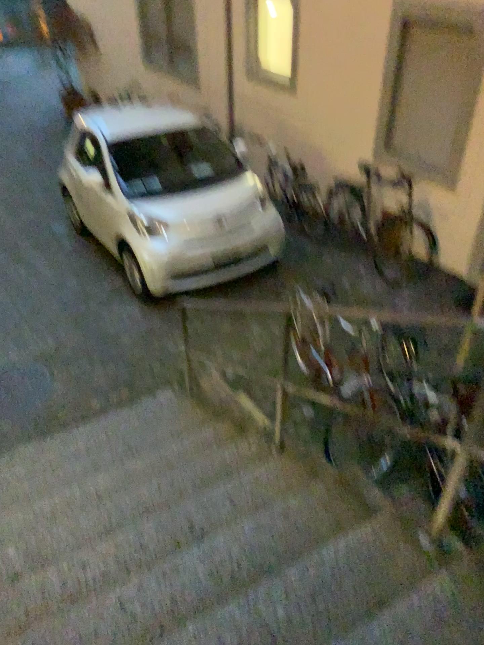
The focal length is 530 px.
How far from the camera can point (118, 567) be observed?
7.13 ft

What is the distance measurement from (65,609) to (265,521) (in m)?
0.82

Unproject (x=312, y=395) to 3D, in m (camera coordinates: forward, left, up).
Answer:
(4.28, -0.58, -0.65)

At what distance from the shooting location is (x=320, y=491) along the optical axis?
2.39 m

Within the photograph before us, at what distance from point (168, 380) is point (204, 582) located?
8.93ft

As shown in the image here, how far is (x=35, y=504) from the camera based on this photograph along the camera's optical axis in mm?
2979

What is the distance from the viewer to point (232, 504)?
245 cm

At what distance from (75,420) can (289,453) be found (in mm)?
1734

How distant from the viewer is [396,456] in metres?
3.67

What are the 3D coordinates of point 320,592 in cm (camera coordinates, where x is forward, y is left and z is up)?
(169, -25, -88)

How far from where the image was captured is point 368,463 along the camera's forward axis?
3.64 metres

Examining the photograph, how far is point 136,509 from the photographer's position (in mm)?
2639

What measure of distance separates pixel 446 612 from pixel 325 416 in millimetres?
2552

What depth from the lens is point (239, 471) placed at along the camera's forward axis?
2.75m

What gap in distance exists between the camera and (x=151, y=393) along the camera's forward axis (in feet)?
14.5

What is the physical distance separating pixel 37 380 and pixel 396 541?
3658 mm

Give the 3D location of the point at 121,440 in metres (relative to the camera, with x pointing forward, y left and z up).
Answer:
(3.64, 0.82, -0.86)
